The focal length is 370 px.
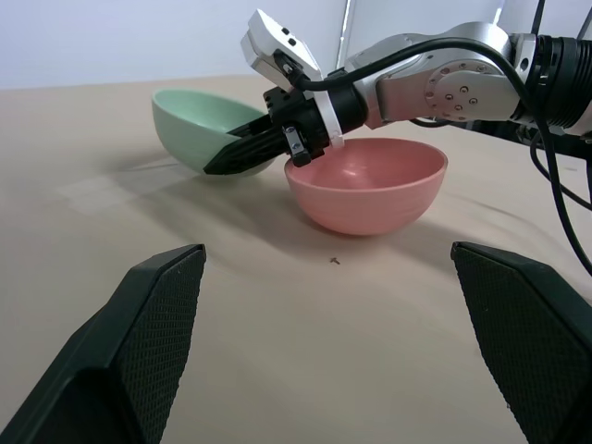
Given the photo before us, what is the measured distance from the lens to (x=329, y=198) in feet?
0.88

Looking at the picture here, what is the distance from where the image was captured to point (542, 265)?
76 millimetres

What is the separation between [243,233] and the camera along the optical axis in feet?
1.02

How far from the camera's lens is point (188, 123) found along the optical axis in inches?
12.11

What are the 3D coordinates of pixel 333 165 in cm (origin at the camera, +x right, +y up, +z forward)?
(3.7, 5.7, 35.9)

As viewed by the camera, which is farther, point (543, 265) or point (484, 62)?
point (484, 62)

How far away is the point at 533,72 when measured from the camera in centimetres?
25.1

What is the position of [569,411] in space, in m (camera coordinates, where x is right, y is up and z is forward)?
(0.046, -0.032, 0.061)

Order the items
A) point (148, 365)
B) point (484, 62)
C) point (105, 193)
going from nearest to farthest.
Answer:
1. point (148, 365)
2. point (484, 62)
3. point (105, 193)

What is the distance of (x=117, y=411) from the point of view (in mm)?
60

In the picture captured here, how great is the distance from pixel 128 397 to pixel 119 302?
0.02 metres

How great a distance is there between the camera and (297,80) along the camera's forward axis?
26.0 cm

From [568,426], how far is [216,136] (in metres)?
0.29

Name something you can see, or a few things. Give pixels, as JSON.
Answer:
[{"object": "pink bowl", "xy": [366, 184]}]

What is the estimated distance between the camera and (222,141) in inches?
12.19

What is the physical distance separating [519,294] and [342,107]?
9.39 inches

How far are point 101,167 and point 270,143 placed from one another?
20.8 centimetres

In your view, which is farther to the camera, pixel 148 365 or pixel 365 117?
pixel 365 117
